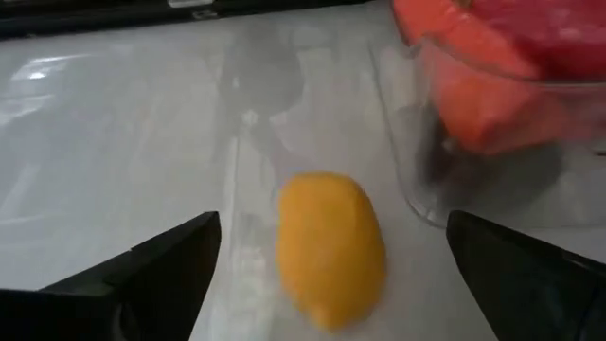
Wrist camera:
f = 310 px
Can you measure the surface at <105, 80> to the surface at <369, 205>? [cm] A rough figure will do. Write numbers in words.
twenty-nine centimetres
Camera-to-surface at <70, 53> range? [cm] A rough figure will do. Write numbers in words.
thirty-three centimetres
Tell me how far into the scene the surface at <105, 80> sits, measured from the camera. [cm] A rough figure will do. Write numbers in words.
twenty-nine centimetres
